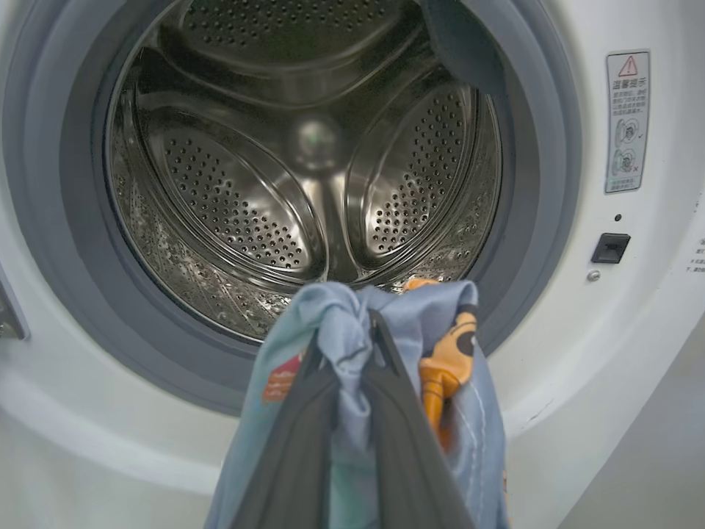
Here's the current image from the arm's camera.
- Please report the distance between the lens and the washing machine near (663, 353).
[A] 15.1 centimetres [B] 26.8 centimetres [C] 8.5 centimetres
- B
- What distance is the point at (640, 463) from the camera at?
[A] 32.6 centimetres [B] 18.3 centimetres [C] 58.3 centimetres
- C
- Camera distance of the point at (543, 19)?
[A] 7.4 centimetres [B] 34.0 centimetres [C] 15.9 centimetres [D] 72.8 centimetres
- C
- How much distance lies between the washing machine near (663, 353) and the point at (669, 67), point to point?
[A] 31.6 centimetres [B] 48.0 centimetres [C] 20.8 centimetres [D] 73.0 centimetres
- C
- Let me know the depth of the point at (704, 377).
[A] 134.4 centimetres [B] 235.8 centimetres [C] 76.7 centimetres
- C
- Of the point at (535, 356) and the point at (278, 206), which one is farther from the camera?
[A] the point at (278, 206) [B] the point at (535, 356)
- A
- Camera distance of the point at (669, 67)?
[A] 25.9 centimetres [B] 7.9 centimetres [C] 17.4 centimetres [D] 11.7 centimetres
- C
